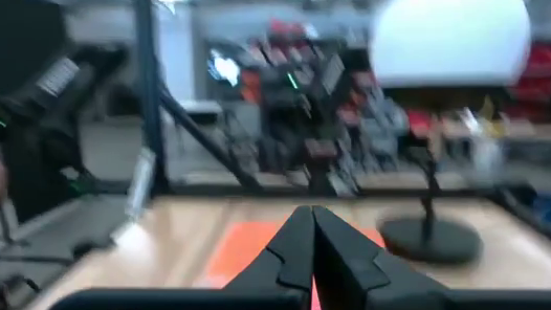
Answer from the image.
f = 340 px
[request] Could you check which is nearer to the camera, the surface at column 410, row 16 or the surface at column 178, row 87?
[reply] the surface at column 410, row 16
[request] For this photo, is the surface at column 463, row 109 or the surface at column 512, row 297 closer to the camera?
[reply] the surface at column 512, row 297
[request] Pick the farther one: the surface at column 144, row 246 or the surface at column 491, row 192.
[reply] the surface at column 491, row 192
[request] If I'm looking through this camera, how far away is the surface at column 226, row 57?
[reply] 4.133 m
